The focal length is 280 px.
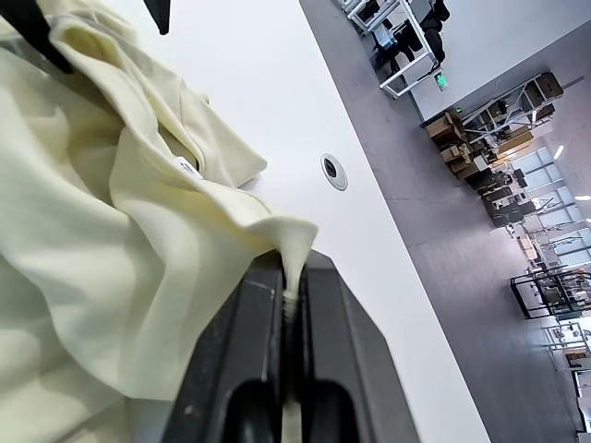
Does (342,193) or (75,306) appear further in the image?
(342,193)

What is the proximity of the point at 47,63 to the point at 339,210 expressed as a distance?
0.304m

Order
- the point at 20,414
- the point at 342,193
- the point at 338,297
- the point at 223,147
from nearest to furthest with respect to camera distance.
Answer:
the point at 338,297 → the point at 20,414 → the point at 223,147 → the point at 342,193

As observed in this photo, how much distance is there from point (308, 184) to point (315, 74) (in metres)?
0.260

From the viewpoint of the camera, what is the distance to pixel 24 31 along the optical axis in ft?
0.406

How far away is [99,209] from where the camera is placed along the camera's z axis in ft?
0.386

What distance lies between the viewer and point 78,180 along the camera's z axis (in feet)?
0.453

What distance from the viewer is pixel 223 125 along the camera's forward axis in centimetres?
22.6

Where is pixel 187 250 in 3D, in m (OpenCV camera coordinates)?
(-0.041, 0.005, 0.107)

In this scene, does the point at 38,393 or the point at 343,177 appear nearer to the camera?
the point at 38,393

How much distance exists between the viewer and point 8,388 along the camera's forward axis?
10.7 centimetres

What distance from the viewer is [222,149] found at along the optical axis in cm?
22.8

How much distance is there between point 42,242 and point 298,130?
1.048ft

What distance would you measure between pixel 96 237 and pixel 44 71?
9.5 cm

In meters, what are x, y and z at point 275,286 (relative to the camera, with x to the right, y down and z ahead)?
(-0.005, 0.012, 0.068)

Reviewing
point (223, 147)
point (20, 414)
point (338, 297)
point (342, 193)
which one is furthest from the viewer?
point (342, 193)

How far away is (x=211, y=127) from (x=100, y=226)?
0.133m

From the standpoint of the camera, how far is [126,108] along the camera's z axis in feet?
0.428

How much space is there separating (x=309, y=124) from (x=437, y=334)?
37.8 cm

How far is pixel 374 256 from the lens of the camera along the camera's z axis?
39.5cm

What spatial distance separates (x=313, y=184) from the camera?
1.160 feet

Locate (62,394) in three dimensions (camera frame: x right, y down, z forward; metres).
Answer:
(-0.099, 0.067, 0.117)

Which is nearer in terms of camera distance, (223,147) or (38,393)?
(38,393)
